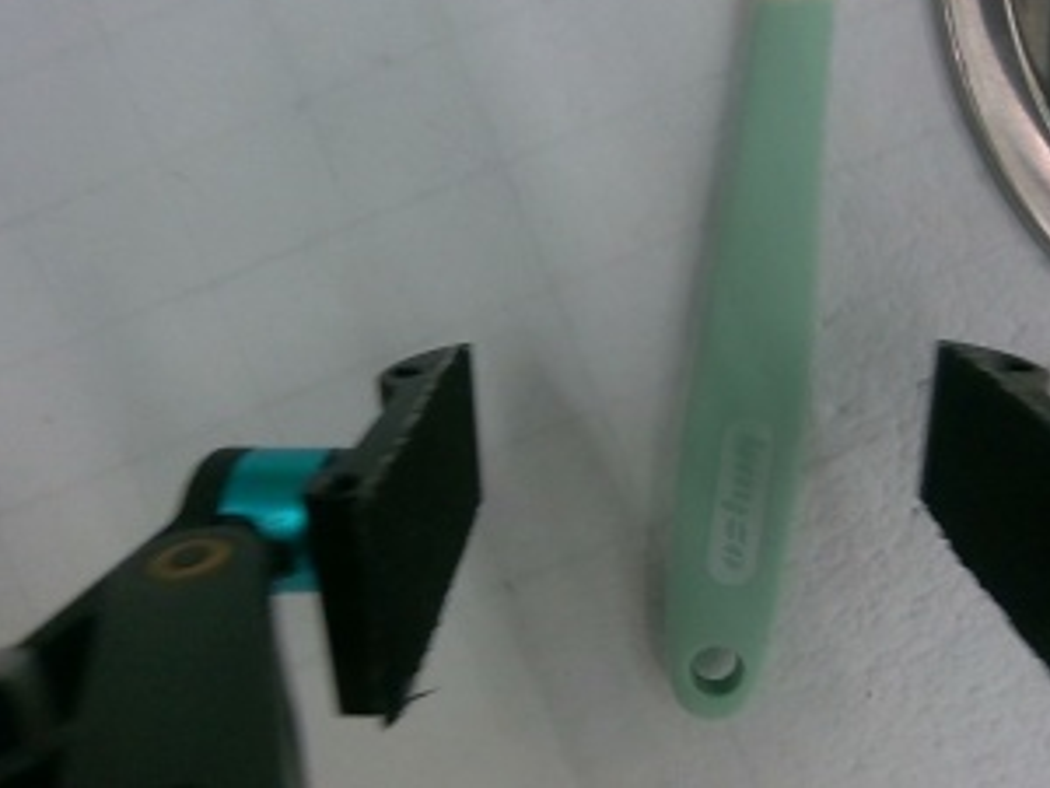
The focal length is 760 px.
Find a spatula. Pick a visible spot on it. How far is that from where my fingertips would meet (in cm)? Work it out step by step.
Where the fingertips would meet: pixel (684, 410), depth ≈ 11.2 cm
Spatula: pixel (747, 351), depth ≈ 11.5 cm
Ahead = object depth − fingertip depth = 11.5 − 11.2 = 0.3 cm
Right of the fingertips ≈ 1.0 cm
Down from the fingertips ≈ -0.9 cm
Total distance = √(ahead² + right² + down²) = √(0.3² + 1.0² + (-0.9)²) = 1.4 cm
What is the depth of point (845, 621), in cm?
12.0
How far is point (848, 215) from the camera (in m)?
0.114
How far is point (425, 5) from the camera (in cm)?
11.1
